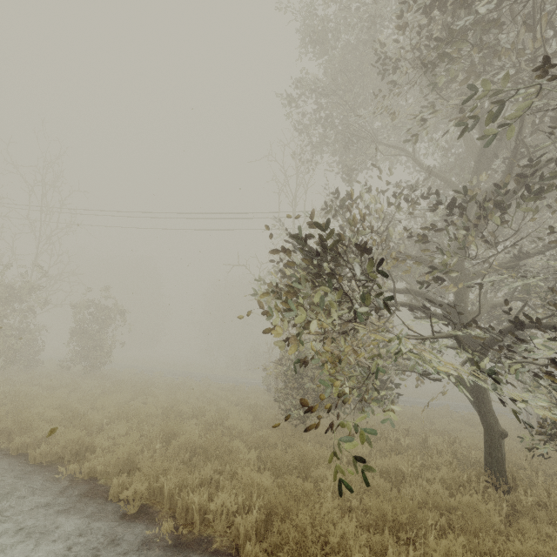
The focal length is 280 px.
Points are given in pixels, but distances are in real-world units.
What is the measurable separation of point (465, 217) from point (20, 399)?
1244 centimetres

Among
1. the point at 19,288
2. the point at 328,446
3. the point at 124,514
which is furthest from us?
the point at 19,288

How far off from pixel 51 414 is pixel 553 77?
11.7 metres

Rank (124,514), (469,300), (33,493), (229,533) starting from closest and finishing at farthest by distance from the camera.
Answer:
(229,533) < (124,514) < (33,493) < (469,300)

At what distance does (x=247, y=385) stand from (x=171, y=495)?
17.4 m

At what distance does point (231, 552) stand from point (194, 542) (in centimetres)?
57

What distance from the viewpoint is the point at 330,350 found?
368 cm

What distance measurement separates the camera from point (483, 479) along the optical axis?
5.91m

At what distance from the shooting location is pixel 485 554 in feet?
12.9

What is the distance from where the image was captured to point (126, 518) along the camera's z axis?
14.4ft

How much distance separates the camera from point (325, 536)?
4.07 meters

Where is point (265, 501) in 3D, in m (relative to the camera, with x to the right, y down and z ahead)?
(-0.22, 3.62, 4.52)

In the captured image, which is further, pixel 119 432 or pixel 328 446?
pixel 328 446

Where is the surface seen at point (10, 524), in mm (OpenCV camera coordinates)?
(-3956, 3635, 4117)

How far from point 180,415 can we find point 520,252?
1139 centimetres

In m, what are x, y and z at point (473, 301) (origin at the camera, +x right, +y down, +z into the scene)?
(7.39, 0.87, 10.54)

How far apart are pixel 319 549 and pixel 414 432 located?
885cm

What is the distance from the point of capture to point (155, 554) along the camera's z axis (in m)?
3.74

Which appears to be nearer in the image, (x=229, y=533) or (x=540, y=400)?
(x=540, y=400)

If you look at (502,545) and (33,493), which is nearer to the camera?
(502,545)

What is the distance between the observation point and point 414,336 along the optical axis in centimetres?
480

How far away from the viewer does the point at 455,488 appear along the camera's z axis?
5660mm
